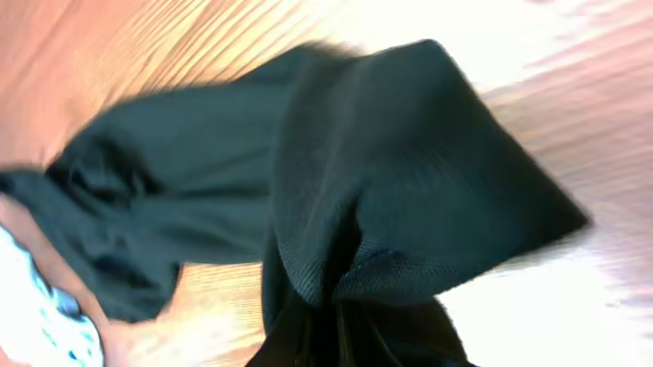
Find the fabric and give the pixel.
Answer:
[389, 194]

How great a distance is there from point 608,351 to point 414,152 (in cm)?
17.9

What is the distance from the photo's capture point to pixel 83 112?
37.0cm

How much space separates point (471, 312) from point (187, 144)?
0.27 meters

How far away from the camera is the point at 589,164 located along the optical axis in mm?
182

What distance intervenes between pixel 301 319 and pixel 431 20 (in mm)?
192

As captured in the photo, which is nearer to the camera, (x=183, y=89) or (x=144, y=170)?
(x=183, y=89)

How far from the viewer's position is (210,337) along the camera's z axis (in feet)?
1.22

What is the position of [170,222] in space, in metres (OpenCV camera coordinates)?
(-0.145, 0.039, 0.312)

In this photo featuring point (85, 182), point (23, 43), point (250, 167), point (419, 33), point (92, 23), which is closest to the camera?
point (419, 33)

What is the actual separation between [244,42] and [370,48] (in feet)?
0.34

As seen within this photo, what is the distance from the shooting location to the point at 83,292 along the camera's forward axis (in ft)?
1.57

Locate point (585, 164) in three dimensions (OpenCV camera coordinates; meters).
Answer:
(0.146, -0.010, 0.182)

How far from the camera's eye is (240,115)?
26.6cm

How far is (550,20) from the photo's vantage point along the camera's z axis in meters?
0.17

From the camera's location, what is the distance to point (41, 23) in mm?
363

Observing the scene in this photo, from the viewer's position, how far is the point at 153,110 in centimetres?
30.3

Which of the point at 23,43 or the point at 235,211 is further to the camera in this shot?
the point at 23,43
